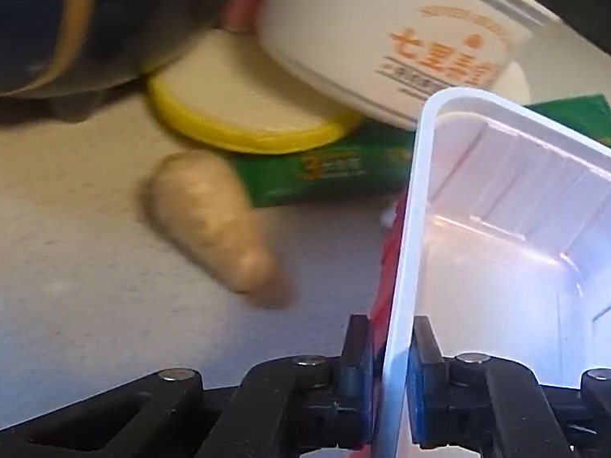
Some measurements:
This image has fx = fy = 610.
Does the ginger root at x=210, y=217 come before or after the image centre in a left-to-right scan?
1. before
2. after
1
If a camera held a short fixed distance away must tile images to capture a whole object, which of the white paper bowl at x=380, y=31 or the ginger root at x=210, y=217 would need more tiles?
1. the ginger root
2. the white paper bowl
2
